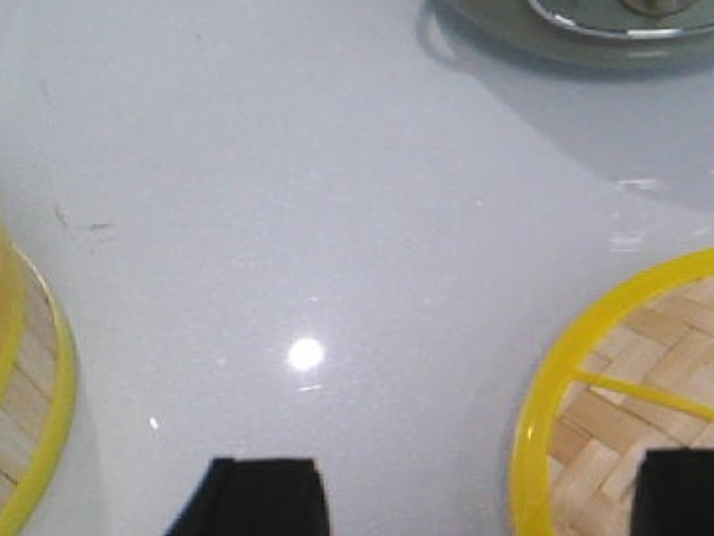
Tell me if the point at (x=330, y=269) is nearer to the camera than 40 inches.
Yes.
how far is it the point at (x=668, y=412) to the point at (x=330, y=269)
Answer in inches. Leave out the unit.
6.7
Please tell me the depth of the point at (x=359, y=447) as seen from the camera. Answer in inches. Leave out the unit.
15.6
If I'm looking through this camera, how far away is the point at (x=498, y=215), in inches? Leave out the unit.
17.8
